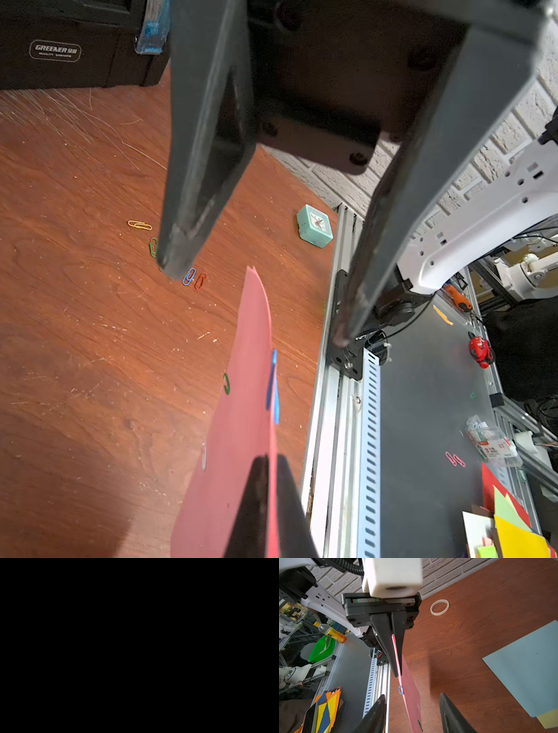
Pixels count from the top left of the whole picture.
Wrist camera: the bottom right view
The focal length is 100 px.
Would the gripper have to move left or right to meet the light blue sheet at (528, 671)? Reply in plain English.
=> Should be right.
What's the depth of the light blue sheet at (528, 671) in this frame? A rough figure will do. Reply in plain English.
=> Roughly 25 centimeters.
